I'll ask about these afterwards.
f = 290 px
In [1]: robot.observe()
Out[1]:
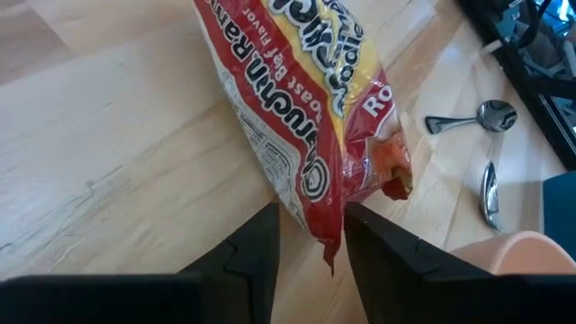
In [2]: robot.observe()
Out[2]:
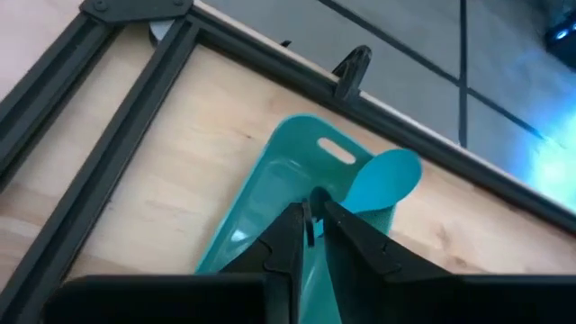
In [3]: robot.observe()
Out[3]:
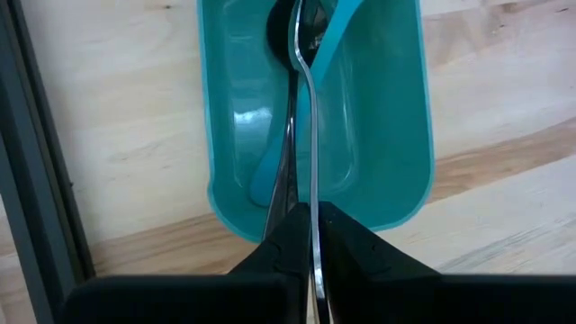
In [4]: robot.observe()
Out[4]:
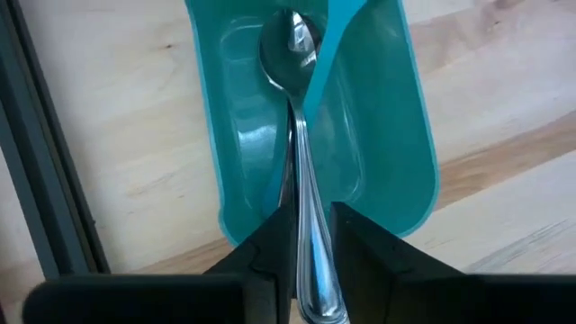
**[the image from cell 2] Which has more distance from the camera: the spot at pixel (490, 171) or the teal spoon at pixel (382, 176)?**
the spot at pixel (490, 171)

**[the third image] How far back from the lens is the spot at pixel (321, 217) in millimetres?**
93 mm

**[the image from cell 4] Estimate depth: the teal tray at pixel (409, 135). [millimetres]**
148 mm

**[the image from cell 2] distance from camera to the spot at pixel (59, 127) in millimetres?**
196 mm

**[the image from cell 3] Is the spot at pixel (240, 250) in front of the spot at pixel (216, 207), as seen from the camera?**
nope

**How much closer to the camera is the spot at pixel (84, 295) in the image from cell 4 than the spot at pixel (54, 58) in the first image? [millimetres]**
74 mm

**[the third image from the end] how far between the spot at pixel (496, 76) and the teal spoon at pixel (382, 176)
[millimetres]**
2697 mm

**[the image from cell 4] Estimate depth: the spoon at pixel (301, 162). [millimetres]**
136 mm

